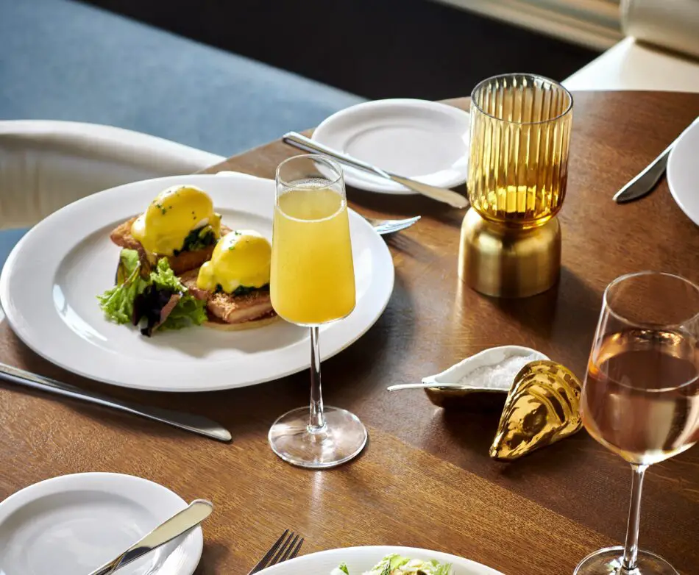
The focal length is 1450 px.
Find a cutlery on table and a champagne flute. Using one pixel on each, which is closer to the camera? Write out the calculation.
Cutlery on table: pixel (374, 170), depth ≈ 124.8 cm
Champagne flute: pixel (313, 300), depth ≈ 96.5 cm
Comparison: 96.5 < 124.8
Closer: champagne flute
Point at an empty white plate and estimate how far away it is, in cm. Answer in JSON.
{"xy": [401, 142], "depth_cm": 133.9}
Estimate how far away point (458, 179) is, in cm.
126.3
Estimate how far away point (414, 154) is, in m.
1.321
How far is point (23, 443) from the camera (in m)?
0.987
